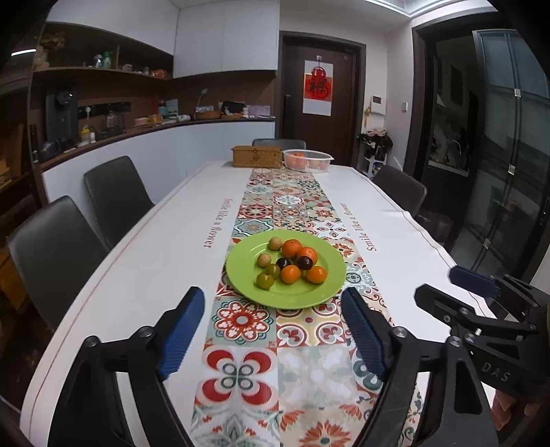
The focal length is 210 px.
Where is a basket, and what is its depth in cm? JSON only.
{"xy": [309, 159], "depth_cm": 96.9}
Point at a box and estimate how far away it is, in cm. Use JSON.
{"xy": [256, 156], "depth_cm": 103.0}
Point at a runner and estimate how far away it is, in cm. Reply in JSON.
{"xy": [241, 344], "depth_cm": 26.0}
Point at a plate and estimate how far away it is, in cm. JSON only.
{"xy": [320, 292], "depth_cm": 32.9}
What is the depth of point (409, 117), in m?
1.466
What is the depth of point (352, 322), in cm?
9.9
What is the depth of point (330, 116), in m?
2.147
